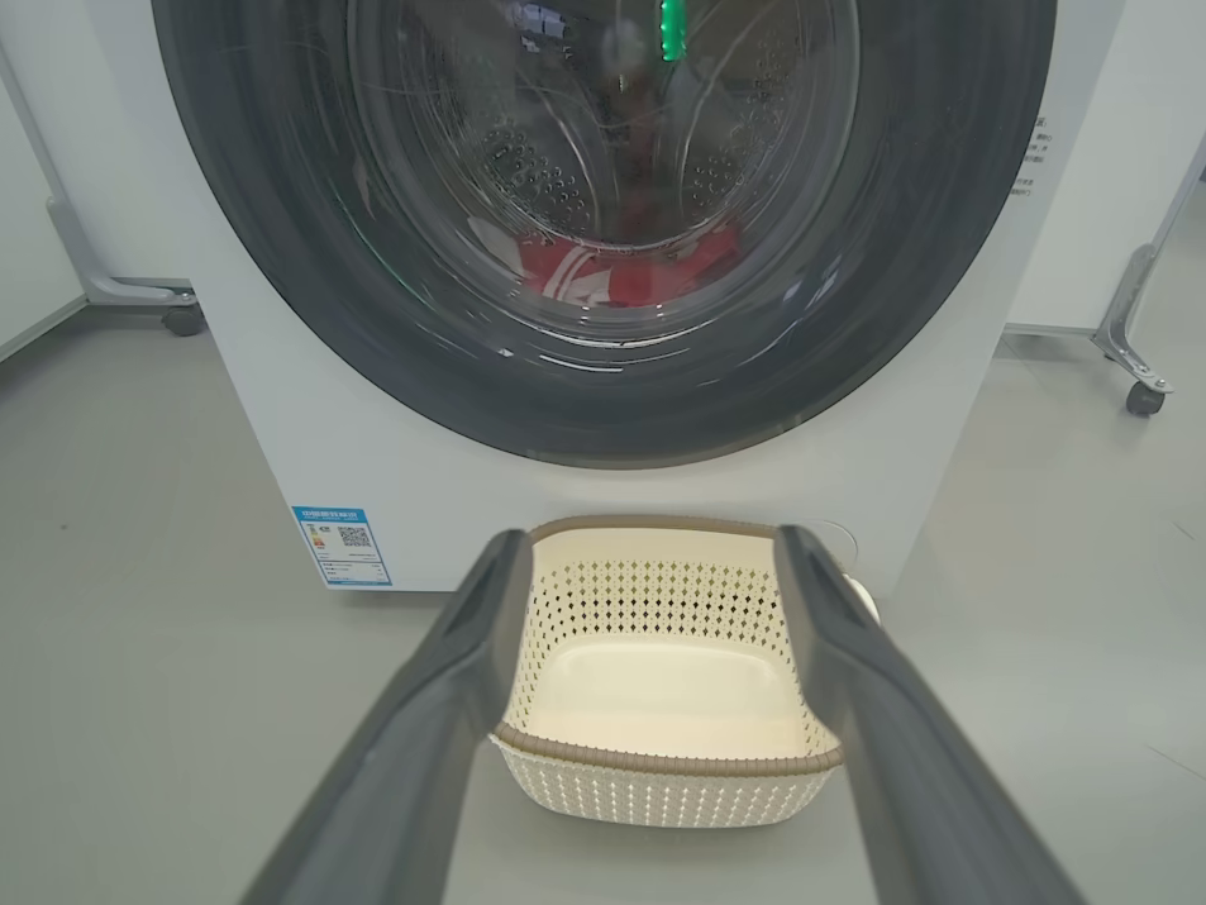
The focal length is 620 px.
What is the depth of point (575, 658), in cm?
53.7
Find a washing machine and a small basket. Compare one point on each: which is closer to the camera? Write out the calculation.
Washing machine: at (605, 236), depth ≈ 42.7 cm
Small basket: at (661, 732), depth ≈ 48.9 cm
Depths: 42.7 < 48.9
Closer: washing machine
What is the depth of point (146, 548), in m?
0.616
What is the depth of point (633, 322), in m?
0.399
